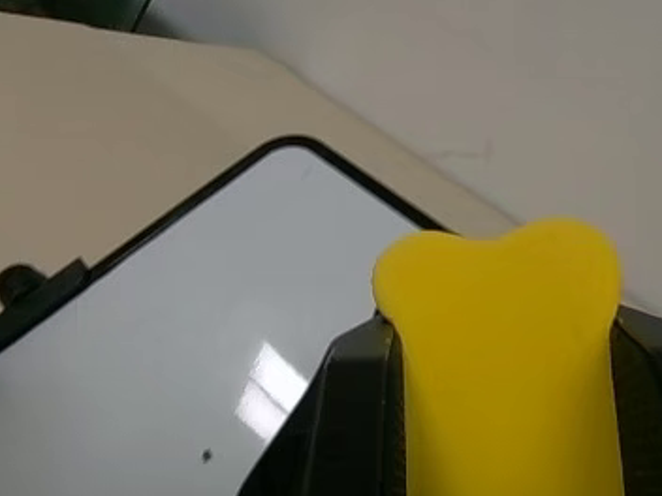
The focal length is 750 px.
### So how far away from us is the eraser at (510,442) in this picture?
0.088 m

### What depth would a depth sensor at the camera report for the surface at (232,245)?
0.215 m

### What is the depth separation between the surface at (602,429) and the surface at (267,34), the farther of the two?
0.747 m

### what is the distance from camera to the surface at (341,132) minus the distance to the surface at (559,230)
0.627 m

